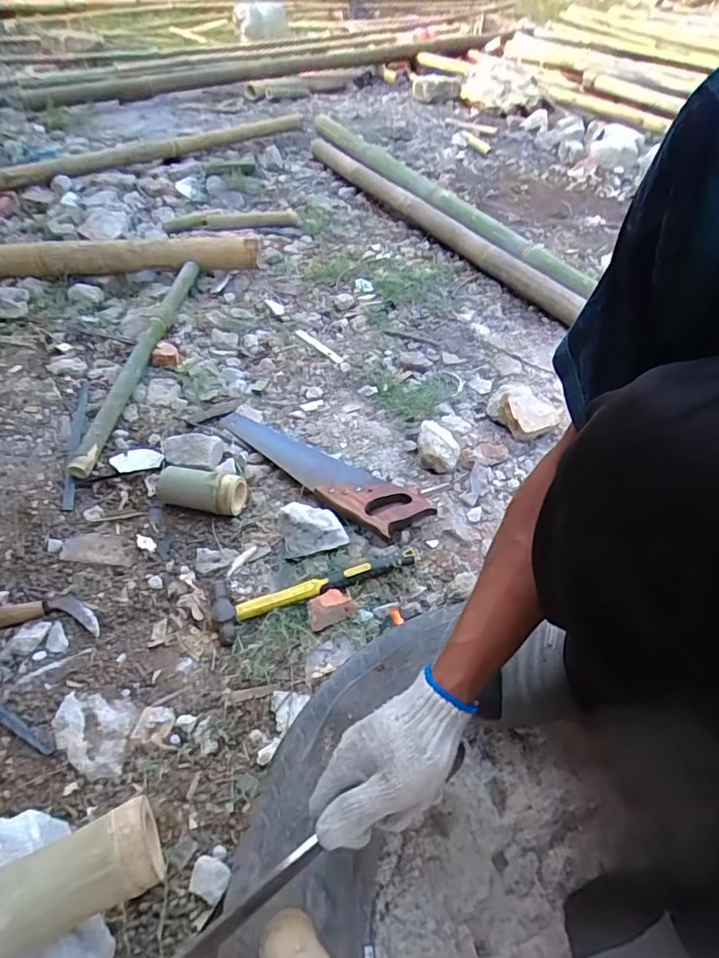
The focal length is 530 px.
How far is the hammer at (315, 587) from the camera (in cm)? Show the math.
Edge pixels: (218, 635), (411, 550)
Physical span parallel to the image plane ≈ 32.8 cm
Span in pixels = √((411 − 218)² + (635 − 550)²) = 211 px
Distance from the camera = focal length × physical span ÷ span in pixels = 530 × 32.8 ÷ 211 = 82.4 cm
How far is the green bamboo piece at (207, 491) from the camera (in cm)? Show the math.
Edge pixels: (155, 483), (248, 498)
Physical span parallel to the image plane ≈ 16.3 cm
Span in pixels = √((248 − 155)² + (498 − 483)²) = 94 px
Distance from the camera = focal length × physical span ÷ span in pixels = 530 × 16.3 ÷ 94 = 91.9 cm
